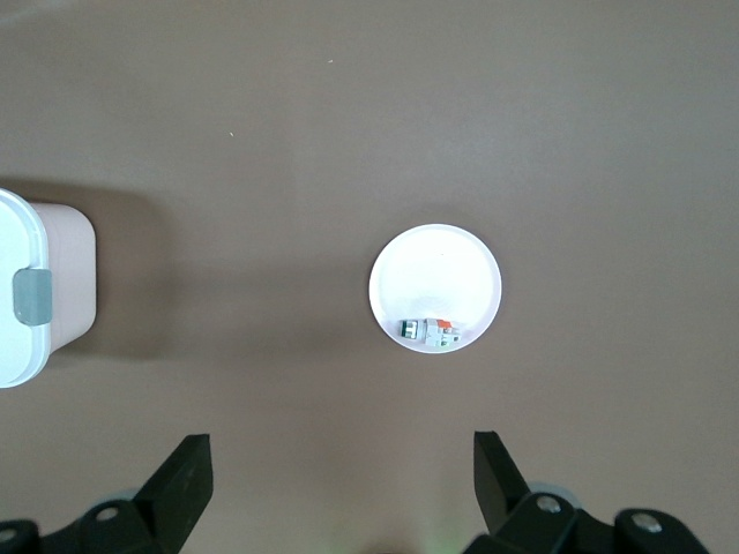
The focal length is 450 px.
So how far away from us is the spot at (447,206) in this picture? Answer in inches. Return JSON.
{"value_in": 24.5}

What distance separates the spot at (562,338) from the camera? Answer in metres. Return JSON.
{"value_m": 0.647}

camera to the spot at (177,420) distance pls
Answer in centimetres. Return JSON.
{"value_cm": 69.3}

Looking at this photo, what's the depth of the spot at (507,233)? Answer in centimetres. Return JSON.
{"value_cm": 62.5}

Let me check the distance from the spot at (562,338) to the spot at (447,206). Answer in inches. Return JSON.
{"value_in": 10.1}

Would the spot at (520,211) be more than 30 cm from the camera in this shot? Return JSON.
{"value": true}

